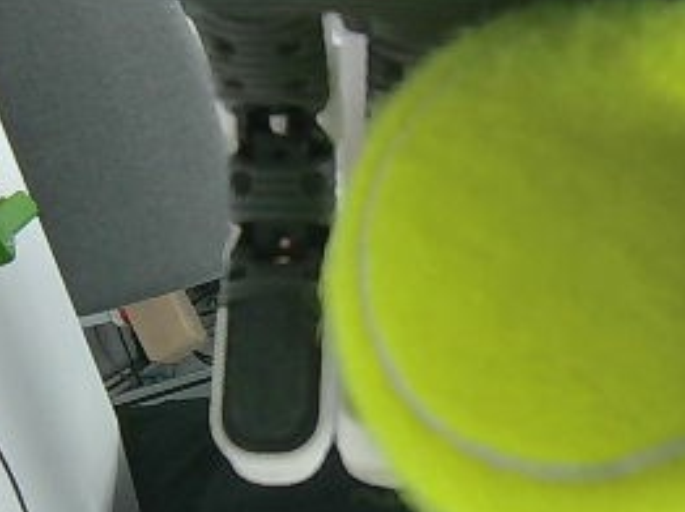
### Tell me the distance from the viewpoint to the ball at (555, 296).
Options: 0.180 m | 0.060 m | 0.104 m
0.104 m

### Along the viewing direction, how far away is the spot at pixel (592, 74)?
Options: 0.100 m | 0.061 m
0.100 m

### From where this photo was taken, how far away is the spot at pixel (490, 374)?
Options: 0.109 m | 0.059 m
0.109 m

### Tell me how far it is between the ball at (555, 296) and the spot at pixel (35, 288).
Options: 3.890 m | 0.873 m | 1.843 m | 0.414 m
0.873 m

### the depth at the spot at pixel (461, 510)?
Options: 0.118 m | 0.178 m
0.118 m

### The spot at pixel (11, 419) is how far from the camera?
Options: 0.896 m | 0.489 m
0.896 m

